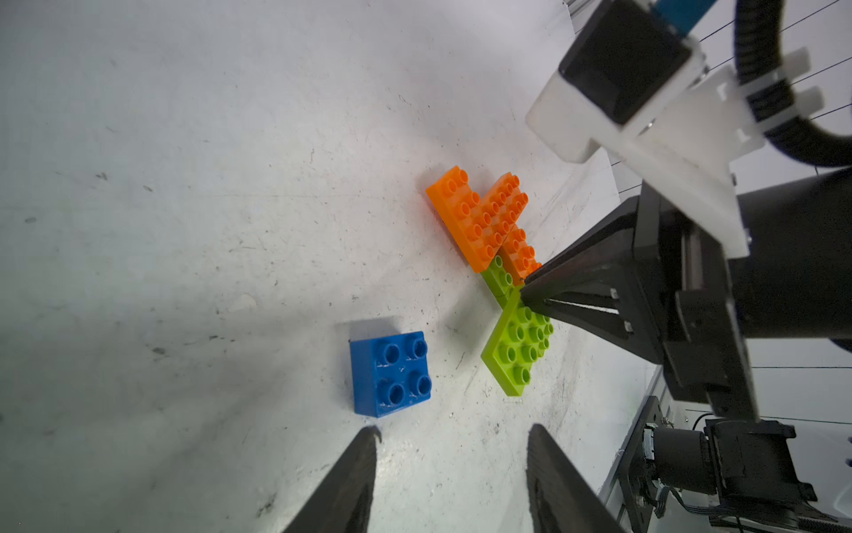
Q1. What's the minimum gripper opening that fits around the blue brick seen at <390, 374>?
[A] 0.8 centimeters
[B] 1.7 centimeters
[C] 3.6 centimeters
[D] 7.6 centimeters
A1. C

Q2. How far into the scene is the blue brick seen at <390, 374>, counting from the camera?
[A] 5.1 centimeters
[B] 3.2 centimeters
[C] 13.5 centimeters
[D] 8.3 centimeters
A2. C

